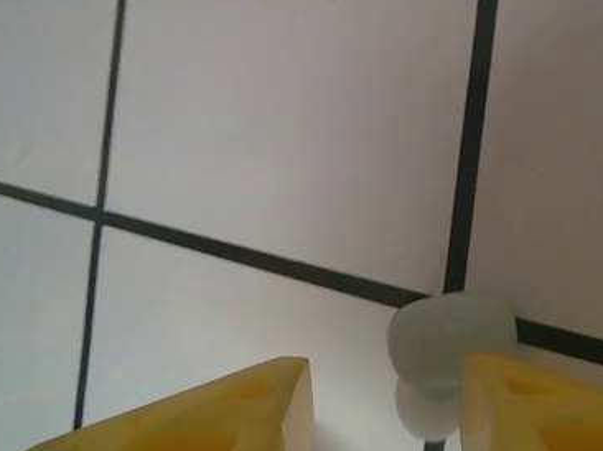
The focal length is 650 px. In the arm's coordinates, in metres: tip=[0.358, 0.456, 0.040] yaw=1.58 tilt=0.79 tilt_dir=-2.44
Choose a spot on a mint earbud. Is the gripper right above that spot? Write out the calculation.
Mint earbud: pixel (448, 334)
Spot straight below the gripper: (429, 370)
Offset right in the picture ≈ 0.003 m
Offset up in the picture ≈ 0.006 m
Picture right, in the arm's axes = (cos(yaw), sin(yaw)) = (cos(1.58), sin(1.58)) = (-0.009, 1.000)
Picture up, in the arm's axes = (-sin(yaw), cos(yaw)) = (-1.000, -0.009)
Move = offset right × picture right + offset up × picture up = 0.003 × (-0.009, 1.000) + 0.006 × (-1.000, -0.009) = (-0.006, 0.003) m
Goal = tip + move = (0.358, 0.456) + (-0.006, 0.003) = (0.352, 0.459) m
Distance to move = √((-0.006)² + 0.003²) = 0.007 m
Lined up (within 0.02 m)? 0.007 < 0.02, so yes
